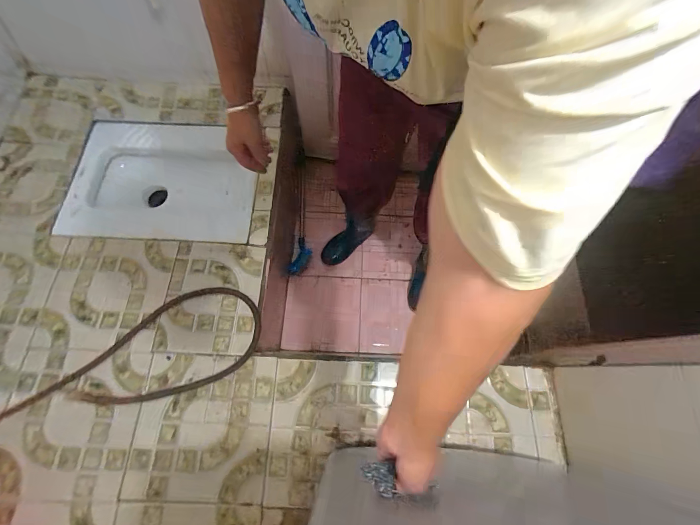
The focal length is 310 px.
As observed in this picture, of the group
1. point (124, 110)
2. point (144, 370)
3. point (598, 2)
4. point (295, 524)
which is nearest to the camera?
point (598, 2)

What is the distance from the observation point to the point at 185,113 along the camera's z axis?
100.4cm

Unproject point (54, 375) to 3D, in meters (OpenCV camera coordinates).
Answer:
(-0.745, 0.285, 0.788)

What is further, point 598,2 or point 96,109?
point 96,109

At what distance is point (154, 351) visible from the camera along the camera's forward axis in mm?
780

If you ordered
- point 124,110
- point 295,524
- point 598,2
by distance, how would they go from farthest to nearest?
point 124,110 → point 295,524 → point 598,2

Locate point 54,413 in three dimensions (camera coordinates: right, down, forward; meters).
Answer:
(-0.661, 0.338, 0.700)

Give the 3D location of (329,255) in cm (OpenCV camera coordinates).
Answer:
(-7.0, -2.4, 106.5)

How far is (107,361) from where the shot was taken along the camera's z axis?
2.579 feet

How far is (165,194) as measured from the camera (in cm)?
108.5

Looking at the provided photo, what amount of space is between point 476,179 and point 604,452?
0.74 metres

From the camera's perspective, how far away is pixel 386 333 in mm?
991

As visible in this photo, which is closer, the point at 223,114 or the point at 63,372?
the point at 63,372

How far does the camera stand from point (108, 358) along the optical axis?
2.515ft

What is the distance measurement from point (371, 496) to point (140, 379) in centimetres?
60.8

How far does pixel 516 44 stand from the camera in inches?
4.99

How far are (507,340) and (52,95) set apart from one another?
4.742ft

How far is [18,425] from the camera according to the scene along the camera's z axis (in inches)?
29.00

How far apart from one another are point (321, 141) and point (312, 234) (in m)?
0.34

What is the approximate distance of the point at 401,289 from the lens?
1056 mm

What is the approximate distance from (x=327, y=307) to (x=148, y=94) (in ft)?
3.02

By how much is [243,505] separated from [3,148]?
1.20 meters

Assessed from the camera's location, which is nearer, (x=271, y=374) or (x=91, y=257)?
(x=271, y=374)
